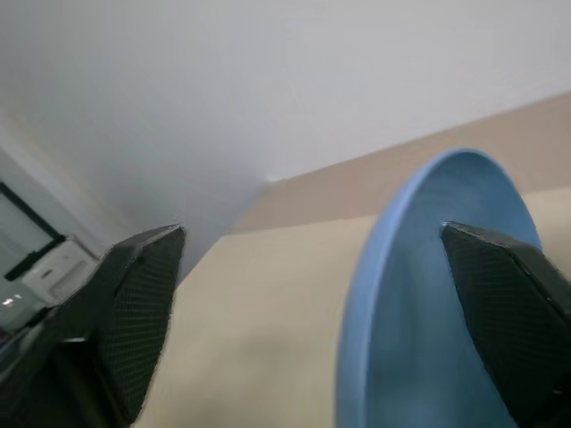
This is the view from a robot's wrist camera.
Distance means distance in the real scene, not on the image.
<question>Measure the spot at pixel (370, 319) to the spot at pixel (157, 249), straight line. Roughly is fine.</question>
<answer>5 cm</answer>
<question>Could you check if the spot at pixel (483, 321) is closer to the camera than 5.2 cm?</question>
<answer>no</answer>
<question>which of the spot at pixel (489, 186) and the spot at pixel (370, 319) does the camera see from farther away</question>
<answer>the spot at pixel (489, 186)</answer>
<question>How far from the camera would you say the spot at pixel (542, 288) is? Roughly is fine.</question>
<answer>6 cm</answer>
